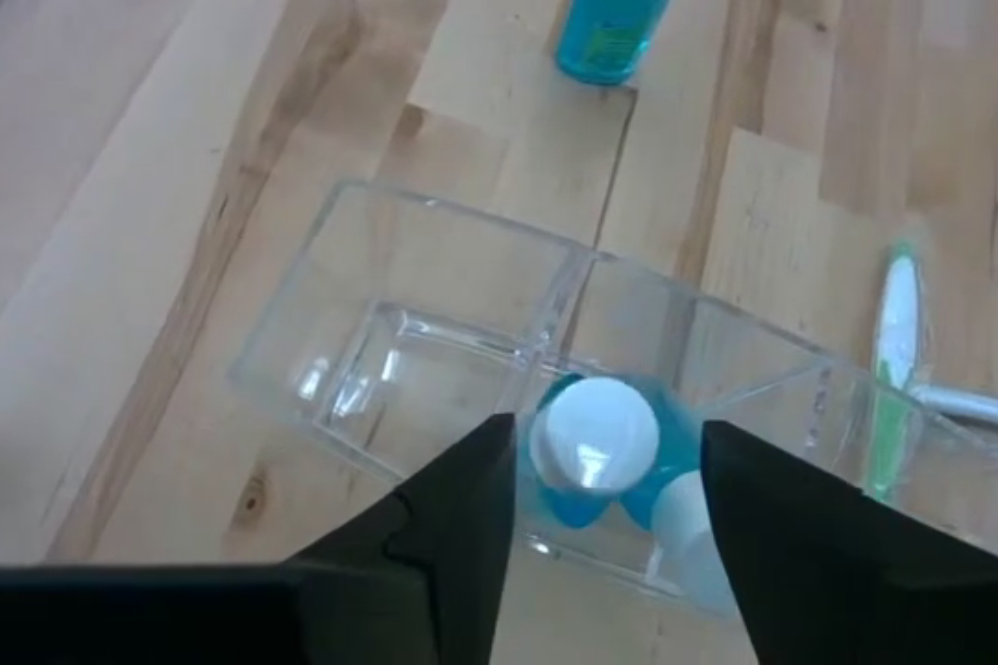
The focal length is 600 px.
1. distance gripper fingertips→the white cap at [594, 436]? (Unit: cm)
0.4
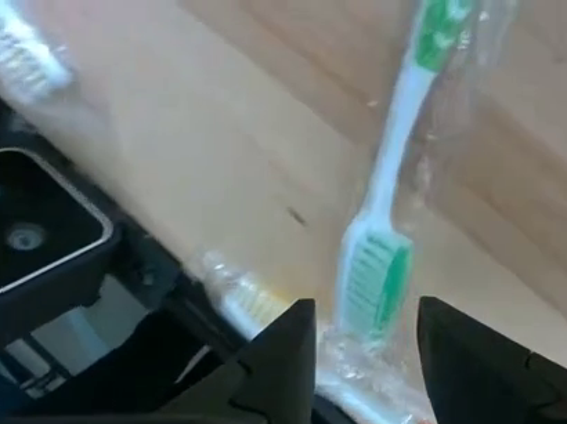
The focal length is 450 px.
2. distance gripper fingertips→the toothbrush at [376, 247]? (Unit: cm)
1.8
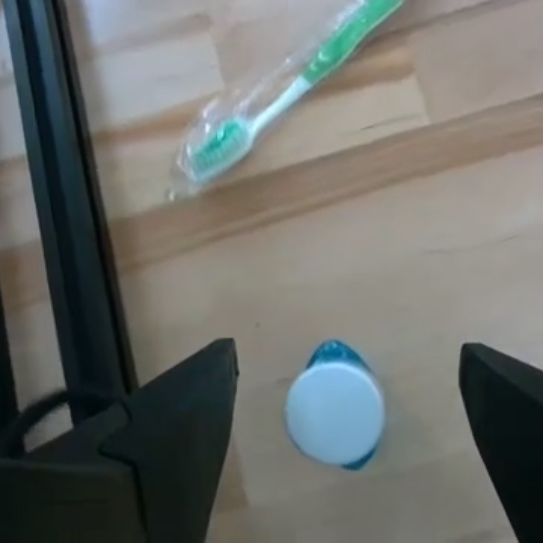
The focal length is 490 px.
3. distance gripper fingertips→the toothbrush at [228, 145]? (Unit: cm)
12.4
